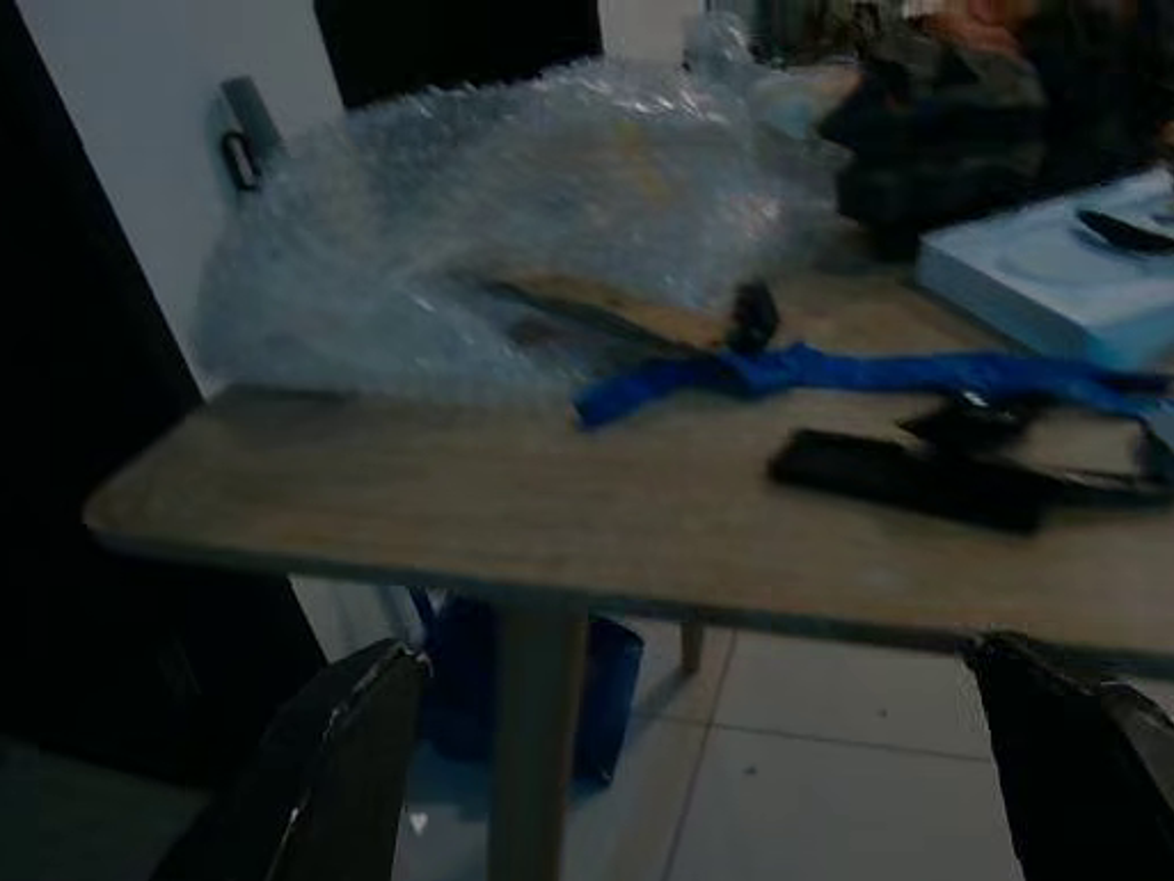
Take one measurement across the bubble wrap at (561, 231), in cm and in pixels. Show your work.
True size ≈ 28.7 cm
Endpoints: (199, 300), (829, 181)
Size in the image = √((829 − 199)² + (300 − 181)²) = 641 px
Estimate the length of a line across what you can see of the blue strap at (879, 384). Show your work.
True size ≈ 19.1 cm
Endpoints: (593, 385), (1104, 384)
Size in the image = √((1104 − 593)² + (385 − 384)²) = 511 px
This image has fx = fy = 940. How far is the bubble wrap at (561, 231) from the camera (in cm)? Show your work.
Distance = focal length × true size / size in the image = 940 × 28.7 / 641 = 42.1 cm
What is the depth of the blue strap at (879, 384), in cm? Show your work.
Distance = focal length × true size / size in the image = 940 × 19.1 / 511 = 35.1 cm
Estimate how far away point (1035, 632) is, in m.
0.258
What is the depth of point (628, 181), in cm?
41.4
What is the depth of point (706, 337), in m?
0.388
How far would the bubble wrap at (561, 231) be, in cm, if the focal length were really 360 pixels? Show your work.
Distance = focal length × true size / size in the image = 360 × 28.7 / 641 = 16.1 cm
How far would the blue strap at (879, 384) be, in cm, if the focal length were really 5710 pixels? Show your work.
Distance = focal length × true size / size in the image = 5710 × 19.1 / 511 = 213.4 cm
